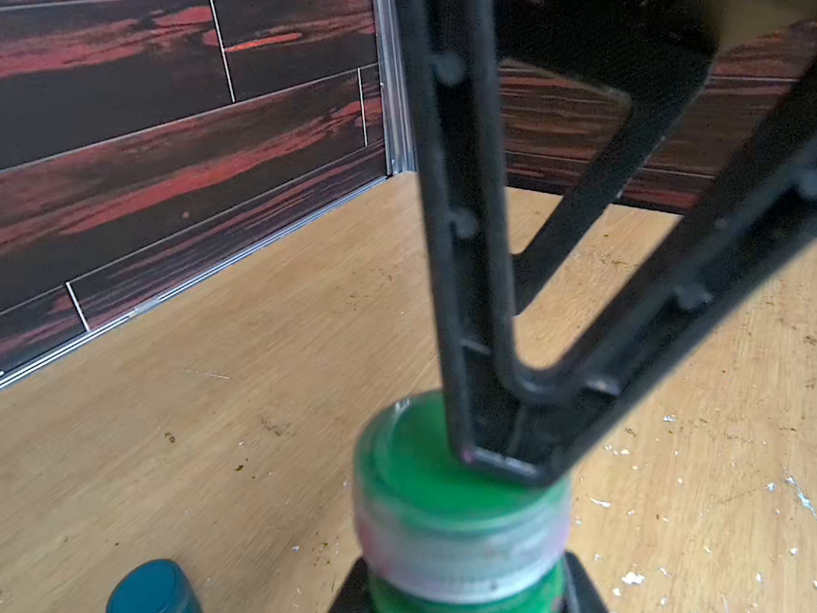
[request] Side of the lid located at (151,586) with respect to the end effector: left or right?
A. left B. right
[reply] A.
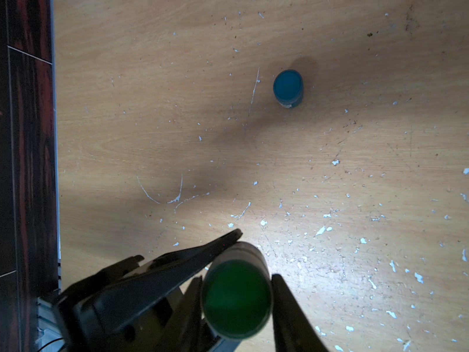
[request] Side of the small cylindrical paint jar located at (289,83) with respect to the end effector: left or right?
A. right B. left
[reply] A.
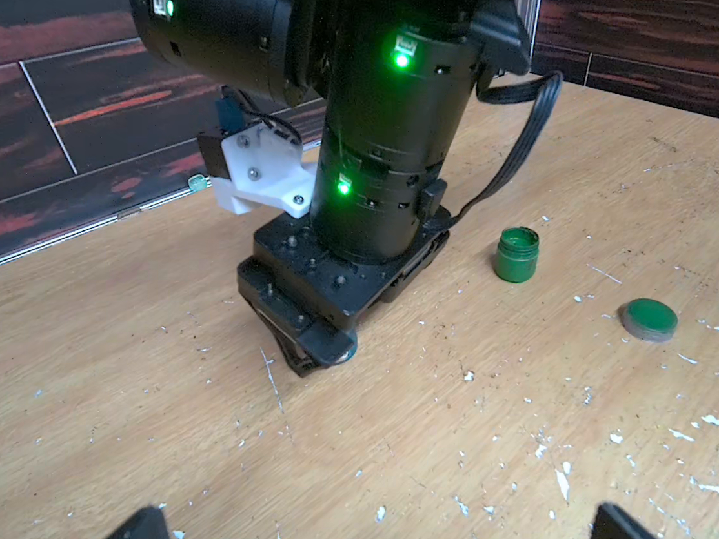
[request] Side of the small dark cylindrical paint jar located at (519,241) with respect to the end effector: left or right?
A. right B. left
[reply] A.
